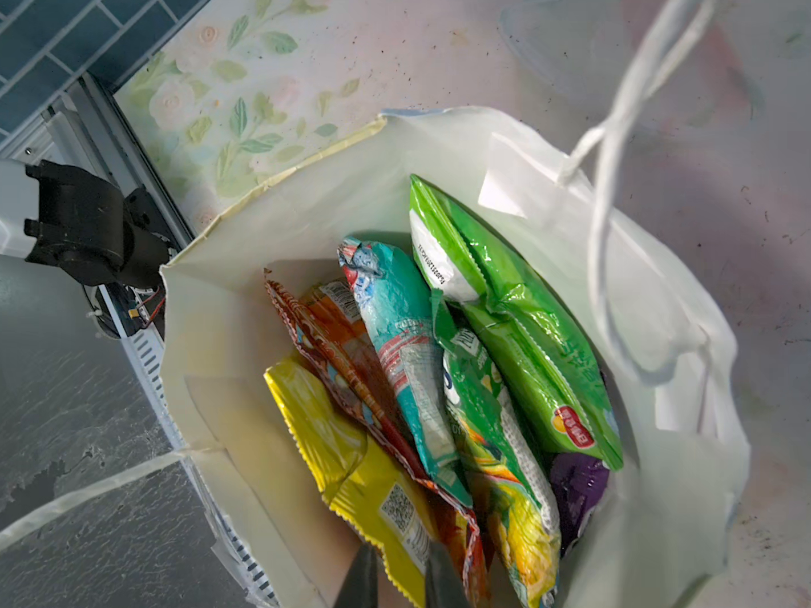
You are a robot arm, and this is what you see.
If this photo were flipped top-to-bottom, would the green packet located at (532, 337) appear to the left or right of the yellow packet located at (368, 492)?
right

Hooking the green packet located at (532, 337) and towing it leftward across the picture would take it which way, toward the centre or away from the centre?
toward the centre

